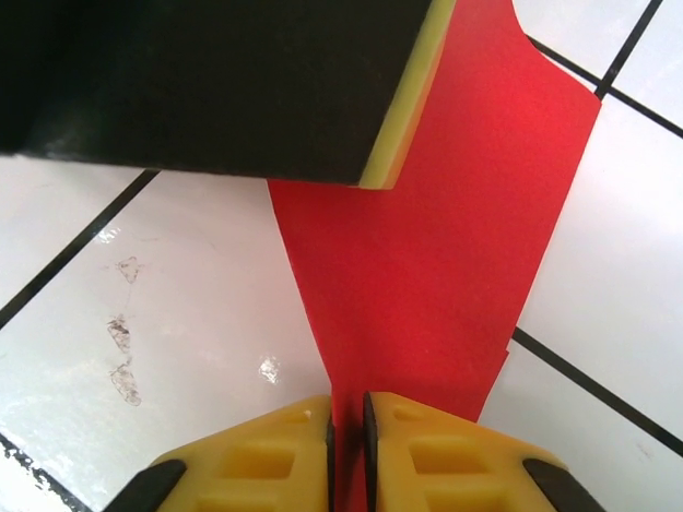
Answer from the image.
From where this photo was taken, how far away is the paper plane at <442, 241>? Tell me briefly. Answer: Maybe 12.8 centimeters.
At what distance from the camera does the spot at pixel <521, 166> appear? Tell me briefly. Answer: 13.9 centimeters or so.
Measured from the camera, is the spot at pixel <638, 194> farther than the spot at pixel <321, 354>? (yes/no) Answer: Yes
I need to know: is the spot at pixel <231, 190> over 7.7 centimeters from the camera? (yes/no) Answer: Yes
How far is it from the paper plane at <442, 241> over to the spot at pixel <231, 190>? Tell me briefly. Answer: Around 6.5 centimeters.
